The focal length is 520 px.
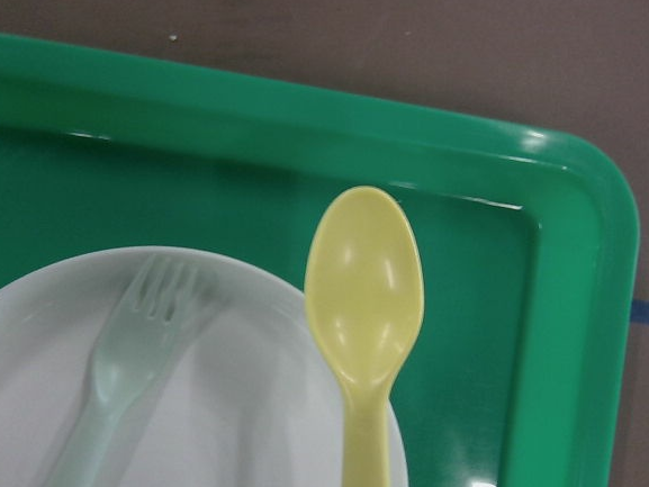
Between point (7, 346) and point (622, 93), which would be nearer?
point (7, 346)

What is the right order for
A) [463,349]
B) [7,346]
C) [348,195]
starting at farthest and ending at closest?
1. [463,349]
2. [7,346]
3. [348,195]

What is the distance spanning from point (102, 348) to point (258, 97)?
0.107m

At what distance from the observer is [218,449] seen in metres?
0.201

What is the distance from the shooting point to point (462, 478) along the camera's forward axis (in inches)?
8.48

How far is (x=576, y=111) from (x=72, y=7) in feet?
0.705

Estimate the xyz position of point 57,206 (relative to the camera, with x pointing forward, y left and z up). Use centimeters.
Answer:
(20.6, 10.5, 1.5)

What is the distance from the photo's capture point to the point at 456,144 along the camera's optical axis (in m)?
0.190

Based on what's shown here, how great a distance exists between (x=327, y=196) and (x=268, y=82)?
53 mm

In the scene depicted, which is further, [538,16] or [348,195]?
[538,16]

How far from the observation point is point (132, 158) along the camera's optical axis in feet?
0.685

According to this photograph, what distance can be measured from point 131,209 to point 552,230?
0.566 feet

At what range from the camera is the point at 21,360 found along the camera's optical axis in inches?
7.65

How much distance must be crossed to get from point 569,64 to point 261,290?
16.7cm

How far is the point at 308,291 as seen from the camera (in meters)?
0.158

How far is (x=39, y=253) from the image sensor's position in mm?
205

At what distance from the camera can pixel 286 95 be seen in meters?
0.184

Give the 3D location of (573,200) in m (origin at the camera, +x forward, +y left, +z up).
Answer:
(0.204, -0.097, 0.017)

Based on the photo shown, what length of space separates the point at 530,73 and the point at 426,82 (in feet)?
0.154

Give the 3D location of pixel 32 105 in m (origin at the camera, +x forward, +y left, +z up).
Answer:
(0.193, 0.107, 0.051)

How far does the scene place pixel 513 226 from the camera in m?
0.223

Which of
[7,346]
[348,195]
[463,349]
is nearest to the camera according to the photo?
[348,195]

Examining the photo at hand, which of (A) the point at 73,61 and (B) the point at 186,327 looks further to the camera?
(B) the point at 186,327
